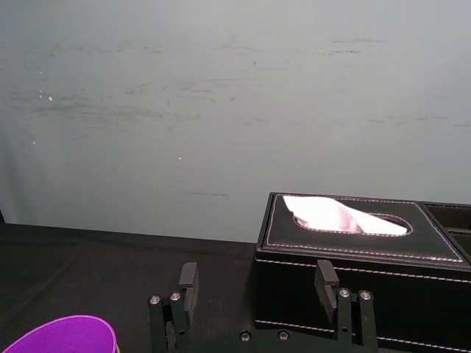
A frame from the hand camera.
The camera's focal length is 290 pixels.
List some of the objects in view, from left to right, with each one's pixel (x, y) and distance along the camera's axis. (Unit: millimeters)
purple cup: [73, 334], 223 mm
white tissue: [320, 213], 294 mm
black leather tissue box: [419, 280], 235 mm

